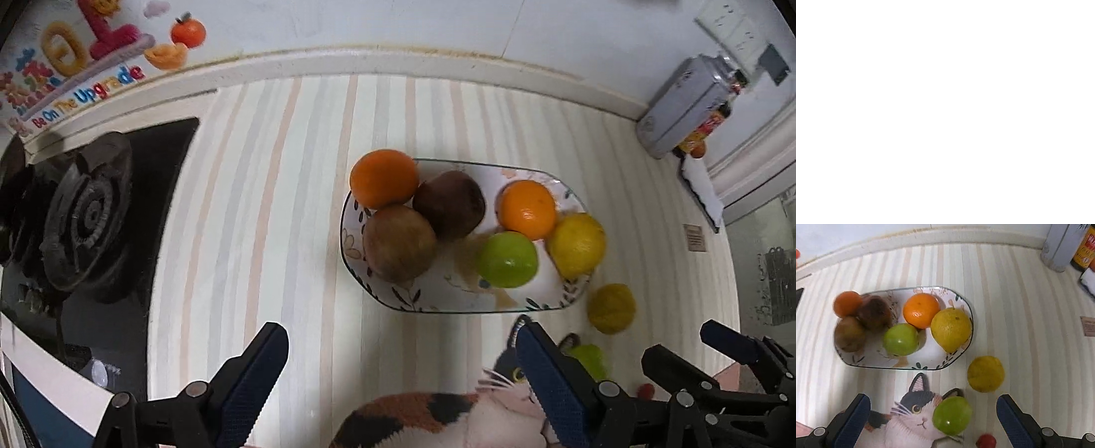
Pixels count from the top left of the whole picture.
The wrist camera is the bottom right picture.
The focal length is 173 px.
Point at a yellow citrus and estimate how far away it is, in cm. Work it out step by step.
Location: (951, 329)
Edge pixels: (939, 311), (963, 344)
Size in pixels = √((963 - 939)² + (344 - 311)²) = 41 px
Real size ≈ 6.1 cm
Distance from the camera = focal length · real size / size in pixels = 173 · 6.1 / 41 = 25.7 cm
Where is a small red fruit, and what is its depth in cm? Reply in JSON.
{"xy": [987, 442], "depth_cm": 23.0}
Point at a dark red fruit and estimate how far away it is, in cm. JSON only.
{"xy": [875, 313], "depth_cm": 27.3}
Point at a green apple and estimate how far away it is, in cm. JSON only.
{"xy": [951, 415], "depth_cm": 22.7}
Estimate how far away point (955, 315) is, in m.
0.24
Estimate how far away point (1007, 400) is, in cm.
9.7
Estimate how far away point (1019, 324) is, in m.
0.30
